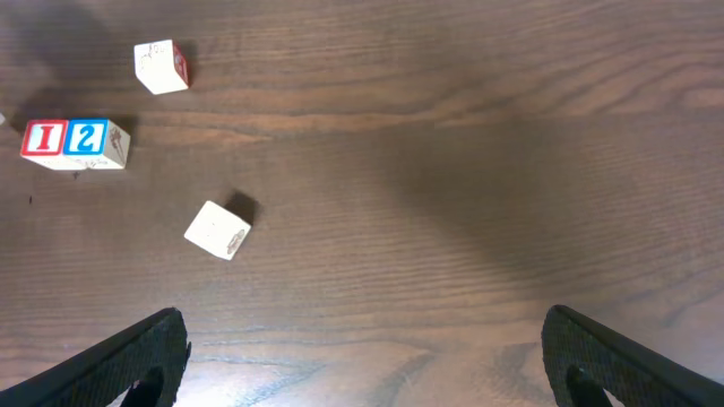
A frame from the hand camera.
* **gripper-frame vertical shift to the red-edged block at (46,131):** 0.6 centimetres up
* **distance from fingertips to the cube at (217,232):** 19.0 centimetres
* **the red-edged block at (46,131) offset left or right of the fingertips:** 23.5 centimetres left
* **the red-edged block at (46,131) along-axis distance ahead of gripper:** 19.6 centimetres
